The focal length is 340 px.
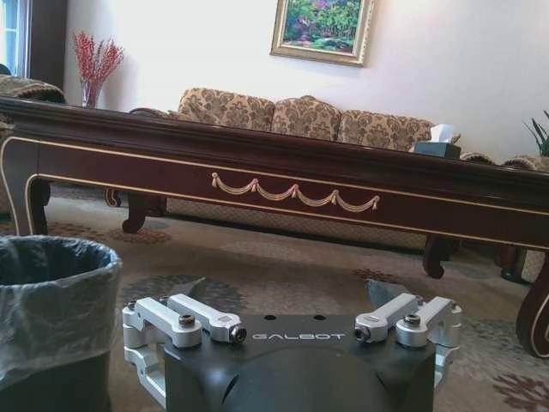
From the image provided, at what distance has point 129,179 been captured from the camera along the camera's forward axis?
92.6 cm

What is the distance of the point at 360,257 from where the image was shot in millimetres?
1845

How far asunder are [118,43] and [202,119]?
143.4 centimetres

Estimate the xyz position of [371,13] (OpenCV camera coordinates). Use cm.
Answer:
(83.9, -161.6, 275.8)

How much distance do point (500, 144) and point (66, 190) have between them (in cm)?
357.3

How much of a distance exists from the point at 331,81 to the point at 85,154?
2.388m

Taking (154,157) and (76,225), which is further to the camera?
(76,225)

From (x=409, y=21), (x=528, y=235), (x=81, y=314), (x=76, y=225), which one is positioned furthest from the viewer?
(x=409, y=21)

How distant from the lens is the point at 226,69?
2886 millimetres

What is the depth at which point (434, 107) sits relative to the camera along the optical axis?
2.837m

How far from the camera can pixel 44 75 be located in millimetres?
2700

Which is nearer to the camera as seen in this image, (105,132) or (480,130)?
(105,132)

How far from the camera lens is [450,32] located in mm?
2761

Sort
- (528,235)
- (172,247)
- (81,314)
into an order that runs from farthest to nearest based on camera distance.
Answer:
(172,247) > (528,235) > (81,314)

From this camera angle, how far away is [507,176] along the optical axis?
2.803ft

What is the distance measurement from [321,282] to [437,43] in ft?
8.257

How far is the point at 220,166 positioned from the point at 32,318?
1.978 ft

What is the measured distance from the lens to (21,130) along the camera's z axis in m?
0.918

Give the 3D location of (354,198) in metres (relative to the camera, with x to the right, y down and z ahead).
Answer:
(0.226, -0.026, 0.903)

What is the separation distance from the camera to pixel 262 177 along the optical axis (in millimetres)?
905

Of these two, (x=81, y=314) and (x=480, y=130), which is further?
(x=480, y=130)

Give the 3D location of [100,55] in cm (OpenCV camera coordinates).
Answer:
(-143.7, -129.5, 281.8)

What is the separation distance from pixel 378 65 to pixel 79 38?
2.441m
